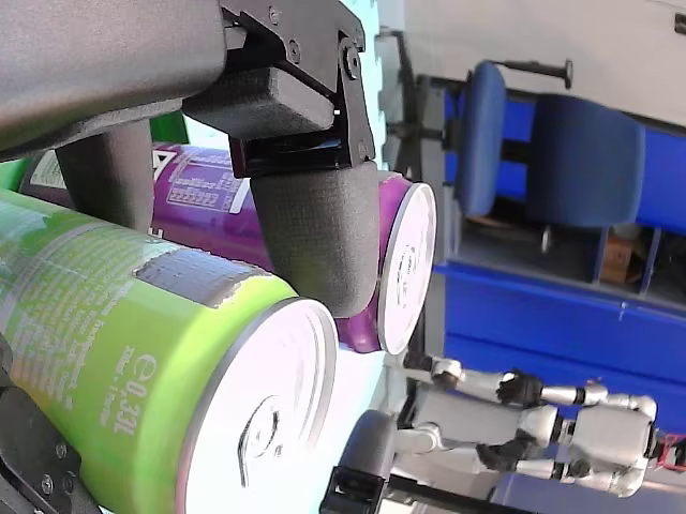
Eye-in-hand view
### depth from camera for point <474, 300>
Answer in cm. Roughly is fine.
317 cm

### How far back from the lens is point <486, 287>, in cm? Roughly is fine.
309 cm

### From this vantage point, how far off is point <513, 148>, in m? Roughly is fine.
2.32 m

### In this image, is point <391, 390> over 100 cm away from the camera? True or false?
true

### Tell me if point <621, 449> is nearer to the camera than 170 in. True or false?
true

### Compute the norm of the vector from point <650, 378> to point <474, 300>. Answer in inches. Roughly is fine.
38 in

